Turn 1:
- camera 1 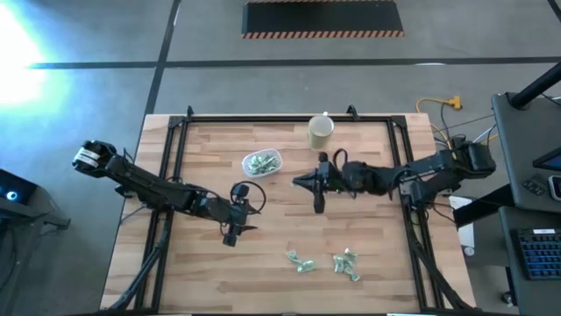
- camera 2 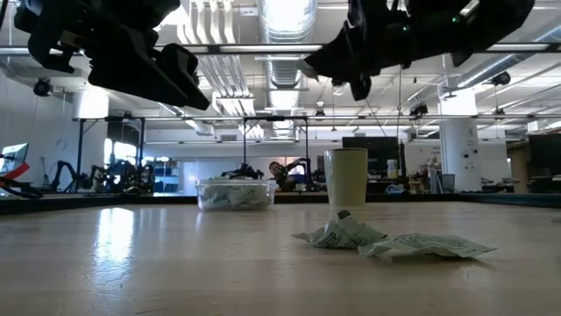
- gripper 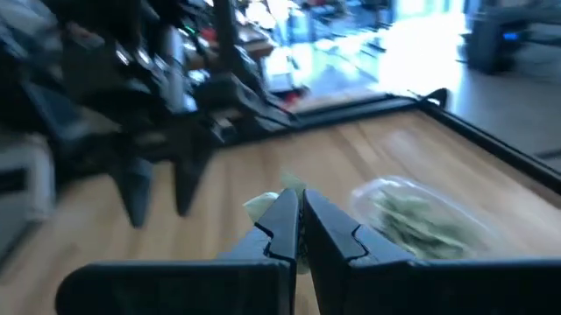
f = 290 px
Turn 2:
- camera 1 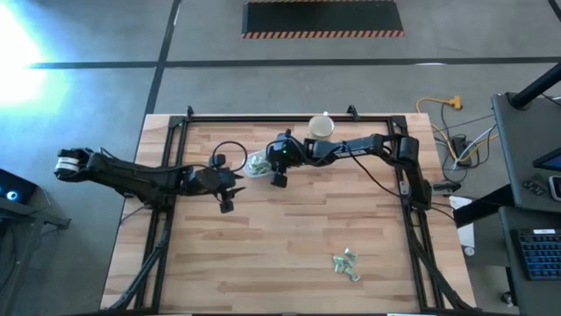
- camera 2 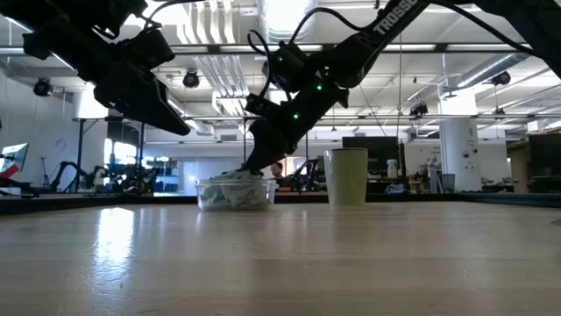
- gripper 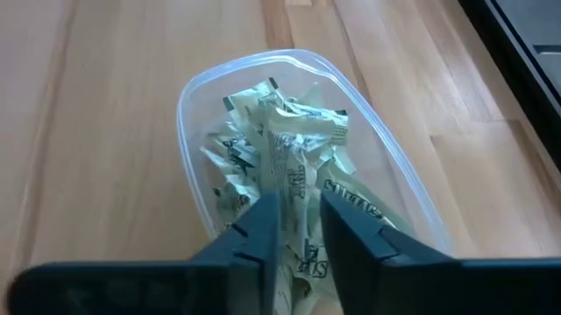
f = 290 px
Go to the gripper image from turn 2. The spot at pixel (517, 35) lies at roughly 0.25m from the camera.
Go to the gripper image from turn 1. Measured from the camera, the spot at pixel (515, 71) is 2.80m away.
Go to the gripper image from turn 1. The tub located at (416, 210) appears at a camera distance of 0.30m.
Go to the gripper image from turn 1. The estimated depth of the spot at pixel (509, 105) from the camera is 2.23m.
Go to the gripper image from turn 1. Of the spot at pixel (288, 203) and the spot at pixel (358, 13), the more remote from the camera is the spot at pixel (358, 13).
